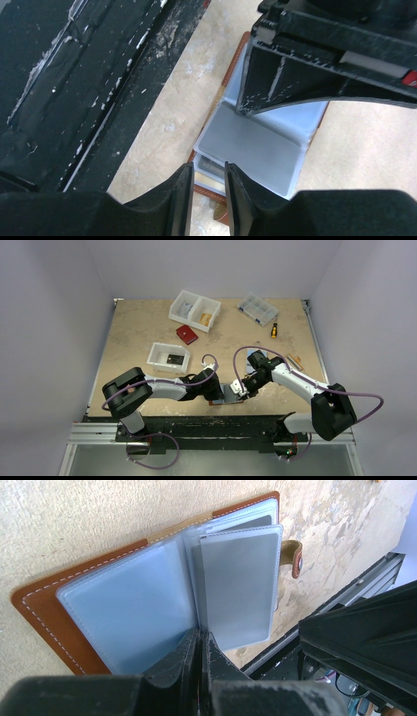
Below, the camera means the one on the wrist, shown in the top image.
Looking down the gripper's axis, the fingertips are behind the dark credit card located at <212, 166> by 0.8 inches.
